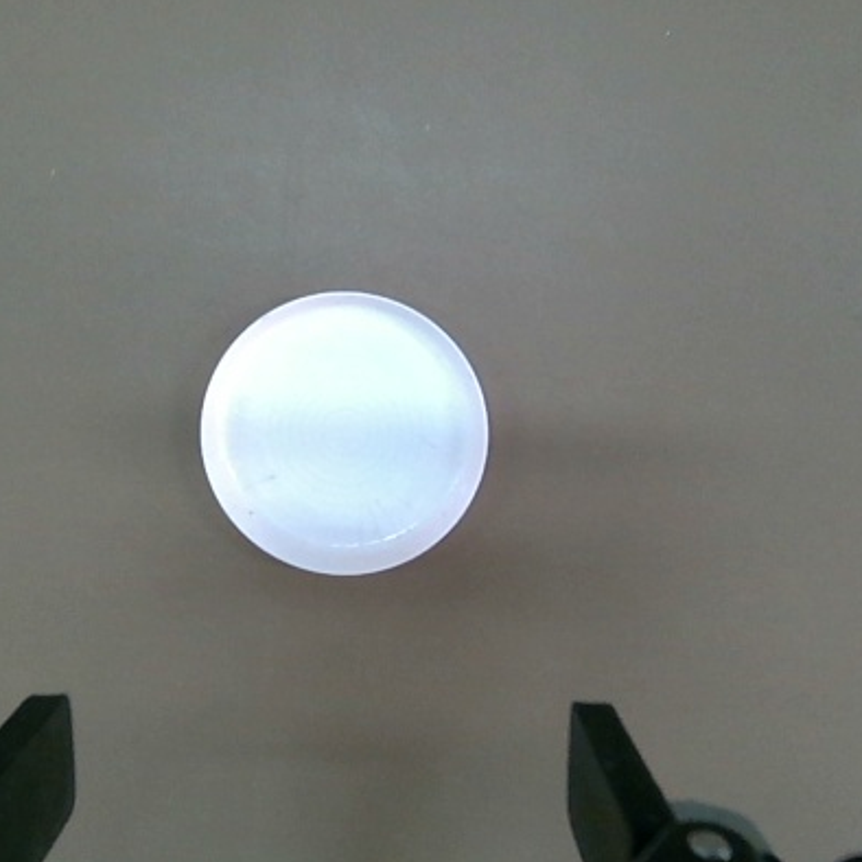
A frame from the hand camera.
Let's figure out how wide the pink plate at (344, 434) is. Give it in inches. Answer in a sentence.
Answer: Edge to edge, the pink plate at (344, 434) spans 7 in.
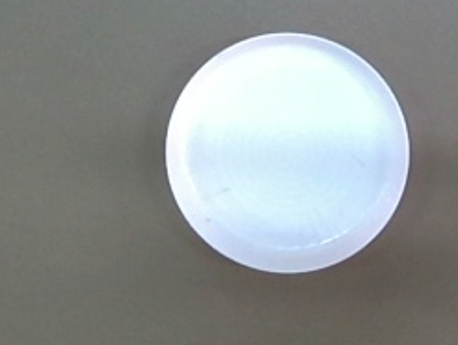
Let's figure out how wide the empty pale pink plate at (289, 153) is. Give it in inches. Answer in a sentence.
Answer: Edge to edge, the empty pale pink plate at (289, 153) spans 7 in.
